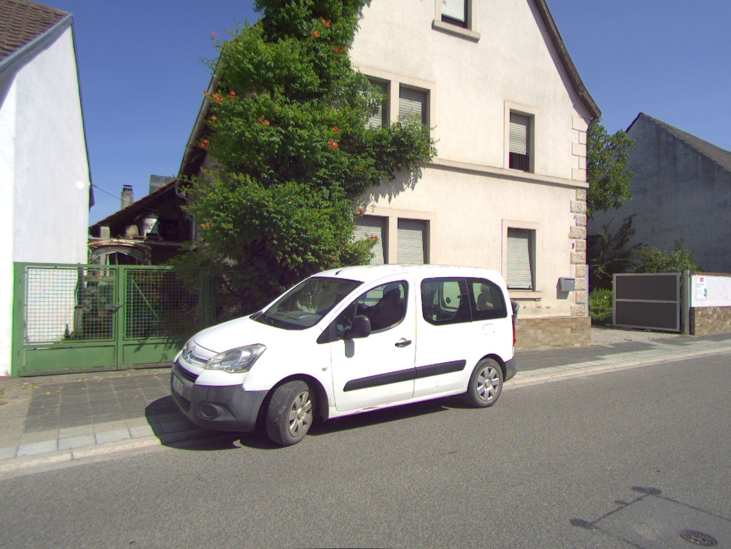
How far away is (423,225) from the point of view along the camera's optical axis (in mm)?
9579

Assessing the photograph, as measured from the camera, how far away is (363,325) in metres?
4.71

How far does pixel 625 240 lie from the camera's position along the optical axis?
23074 millimetres

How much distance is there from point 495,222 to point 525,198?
1.09 meters

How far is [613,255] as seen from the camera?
22110 mm

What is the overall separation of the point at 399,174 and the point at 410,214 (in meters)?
0.81

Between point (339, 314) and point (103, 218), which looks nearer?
point (339, 314)

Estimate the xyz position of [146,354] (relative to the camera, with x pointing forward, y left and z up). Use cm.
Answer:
(709, 351, -123)

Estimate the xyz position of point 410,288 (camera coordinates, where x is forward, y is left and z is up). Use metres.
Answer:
(5.22, -0.52, -0.16)

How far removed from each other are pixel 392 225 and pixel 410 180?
39.9 inches

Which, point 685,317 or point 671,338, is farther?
point 685,317

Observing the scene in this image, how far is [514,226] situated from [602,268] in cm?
1416

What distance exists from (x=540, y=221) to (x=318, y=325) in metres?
8.22

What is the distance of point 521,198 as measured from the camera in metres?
10.8

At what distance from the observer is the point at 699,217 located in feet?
66.5

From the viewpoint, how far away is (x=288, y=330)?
4.42 m

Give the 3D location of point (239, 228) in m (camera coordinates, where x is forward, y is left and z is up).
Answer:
(6.85, 1.93, 0.69)

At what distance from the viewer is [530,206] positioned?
35.8 ft

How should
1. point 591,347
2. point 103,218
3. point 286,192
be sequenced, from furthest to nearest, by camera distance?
point 103,218 > point 591,347 > point 286,192

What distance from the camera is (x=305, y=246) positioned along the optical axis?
290 inches

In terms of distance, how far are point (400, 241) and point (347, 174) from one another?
1.84 m

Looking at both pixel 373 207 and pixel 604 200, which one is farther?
pixel 604 200

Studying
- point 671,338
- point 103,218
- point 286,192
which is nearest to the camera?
point 286,192
